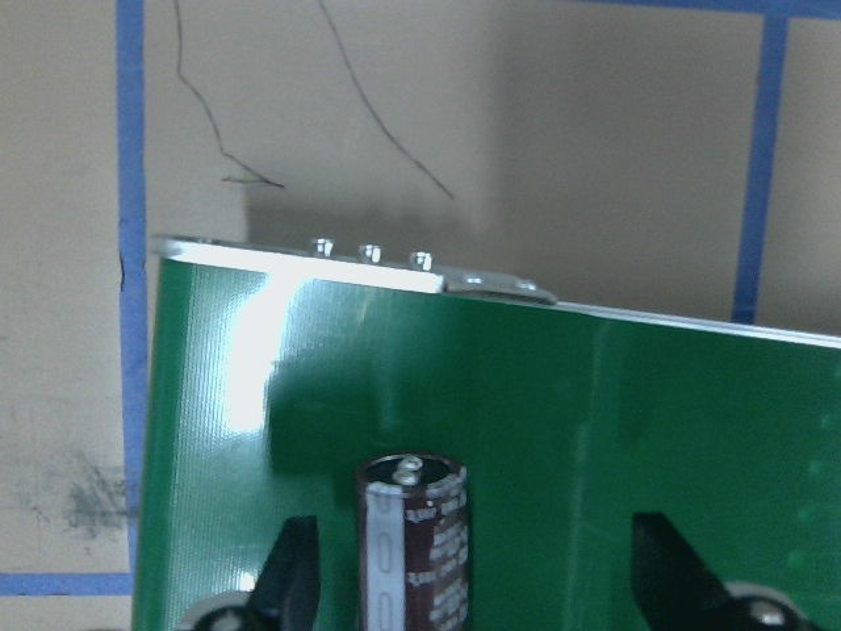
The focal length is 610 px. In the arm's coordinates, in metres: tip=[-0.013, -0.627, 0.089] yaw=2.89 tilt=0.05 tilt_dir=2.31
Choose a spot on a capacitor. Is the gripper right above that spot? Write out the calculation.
Capacitor: pixel (415, 539)
Where the gripper would land: (469, 530)
Offset right in the picture ≈ -0.015 m
Offset up in the picture ≈ 0.000 m
Picture right, in the arm's axes = (cos(yaw), sin(yaw)) = (cos(2.89), sin(2.89)) = (-0.969, 0.249)
Picture up, in the arm's axes = (-sin(yaw), cos(yaw)) = (-0.249, -0.969)
Move = offset right · picture right + offset up · picture up = -0.015 · (-0.969, 0.249) + 0.000 · (-0.249, -0.969) = (0.015, -0.004) m
Target = tip + move = (-0.013, -0.627) + (0.015, -0.004) = (0.002, -0.631) m
Length of the move = √(0.015² + (-0.004)²) = 0.016 m
Lined up (within 0.02 m)? 0.016 < 0.02, so yes
